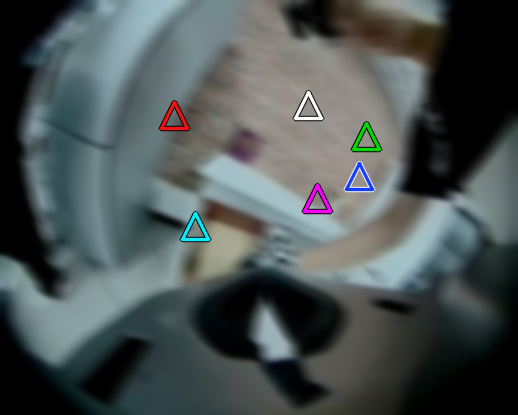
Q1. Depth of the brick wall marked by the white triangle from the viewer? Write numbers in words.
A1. seven hundred thirty-nine millimetres

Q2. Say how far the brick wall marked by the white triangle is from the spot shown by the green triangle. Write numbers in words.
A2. seven hundred eighty-seven millimetres

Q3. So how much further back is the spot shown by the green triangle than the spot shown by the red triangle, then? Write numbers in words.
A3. four hundred fifty-four millimetres

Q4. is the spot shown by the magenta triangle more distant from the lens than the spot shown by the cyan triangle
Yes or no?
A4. yes

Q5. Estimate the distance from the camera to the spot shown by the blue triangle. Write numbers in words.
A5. one thousand one hundred eighty-three millimetres

